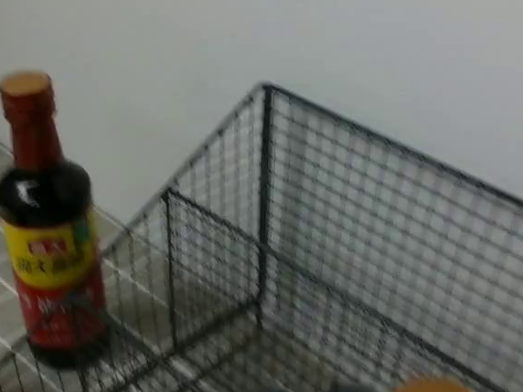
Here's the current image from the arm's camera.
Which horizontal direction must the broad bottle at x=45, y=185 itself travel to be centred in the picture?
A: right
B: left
A: right
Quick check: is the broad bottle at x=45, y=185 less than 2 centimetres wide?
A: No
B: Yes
A: No
